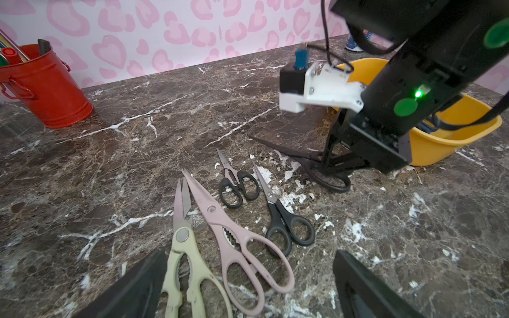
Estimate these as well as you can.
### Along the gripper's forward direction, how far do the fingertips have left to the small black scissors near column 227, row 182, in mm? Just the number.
162

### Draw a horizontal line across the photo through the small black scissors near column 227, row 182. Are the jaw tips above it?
no

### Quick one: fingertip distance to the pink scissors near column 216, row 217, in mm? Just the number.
147

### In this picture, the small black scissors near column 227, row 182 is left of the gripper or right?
left

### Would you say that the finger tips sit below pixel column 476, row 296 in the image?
no

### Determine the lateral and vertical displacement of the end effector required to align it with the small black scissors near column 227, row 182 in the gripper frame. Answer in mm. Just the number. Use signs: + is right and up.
-33, -64

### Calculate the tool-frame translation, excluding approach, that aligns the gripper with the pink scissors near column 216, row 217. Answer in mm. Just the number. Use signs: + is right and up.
-43, -83

